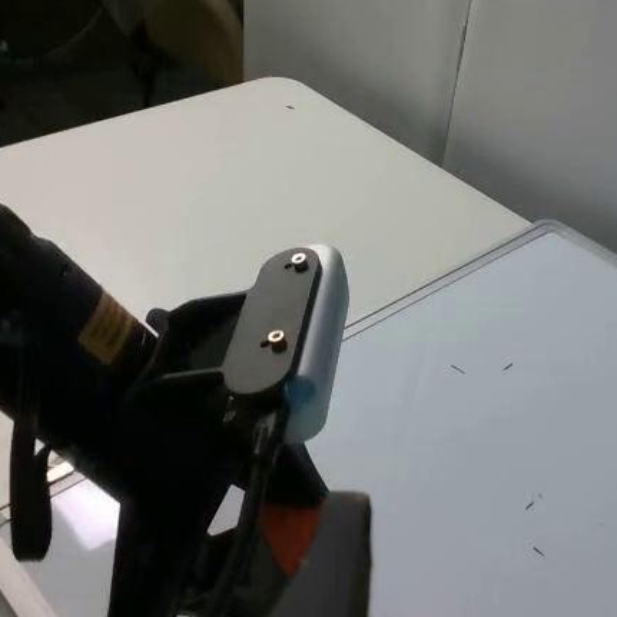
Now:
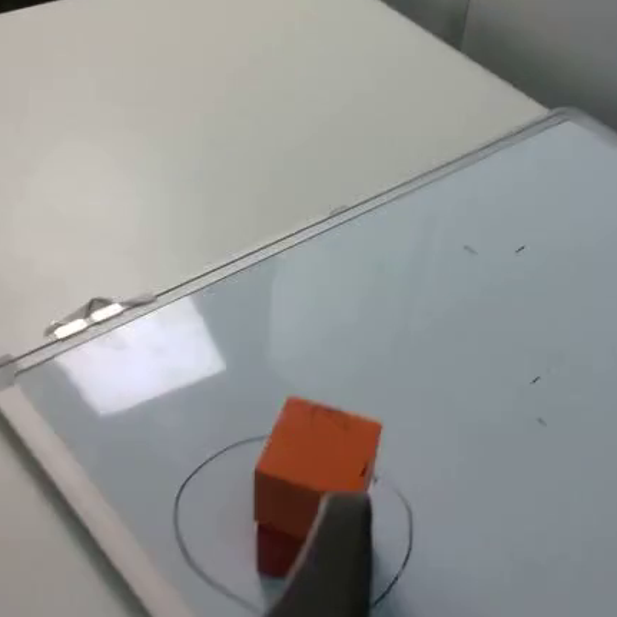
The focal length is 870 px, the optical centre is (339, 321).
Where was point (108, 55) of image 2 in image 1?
[98, 187]
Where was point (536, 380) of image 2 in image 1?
[531, 505]
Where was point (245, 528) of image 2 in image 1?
out of view
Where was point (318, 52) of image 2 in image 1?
[304, 175]
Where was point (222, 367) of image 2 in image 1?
hidden
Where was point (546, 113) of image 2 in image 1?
[528, 226]
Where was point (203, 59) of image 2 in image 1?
[192, 187]
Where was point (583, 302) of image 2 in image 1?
[575, 420]
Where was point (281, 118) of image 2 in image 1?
[268, 242]
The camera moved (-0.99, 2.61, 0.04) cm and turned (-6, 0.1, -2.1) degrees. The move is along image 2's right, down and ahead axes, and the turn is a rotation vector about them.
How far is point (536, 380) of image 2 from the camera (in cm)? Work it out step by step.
In image 1: (531, 505)
Lens distortion: small
Corrected for the turn = (531, 505) rotated by (6, -0.1, 2.1) degrees = (521, 418)
Parallax in y = 418 − 380 = 38 px
Pixels from centre = 418 − 321 = 97 px
Depth = (focal length × move down − pixels from centre × move ahead) / parallax = (870 × 2.61 − 97 × 0.04) / 38 = (2270.7 − 3.88) / 38 = 2266.82 / 38 = 59.7 cm
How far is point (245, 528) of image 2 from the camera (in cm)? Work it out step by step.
In image 1: out of view, so can't triangulate
Depth by eye ≈ 48.8 cm
